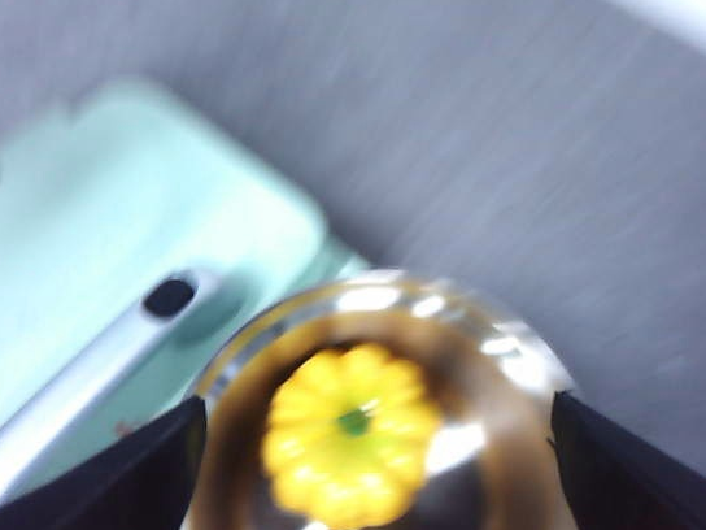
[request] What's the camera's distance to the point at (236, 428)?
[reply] 25.0 cm
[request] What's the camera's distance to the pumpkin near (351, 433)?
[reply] 25.0 cm
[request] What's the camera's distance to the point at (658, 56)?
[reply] 49.0 cm
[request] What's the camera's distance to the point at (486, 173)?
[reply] 44.0 cm
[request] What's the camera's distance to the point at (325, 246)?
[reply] 30.8 cm
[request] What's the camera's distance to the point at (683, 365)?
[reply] 37.4 cm
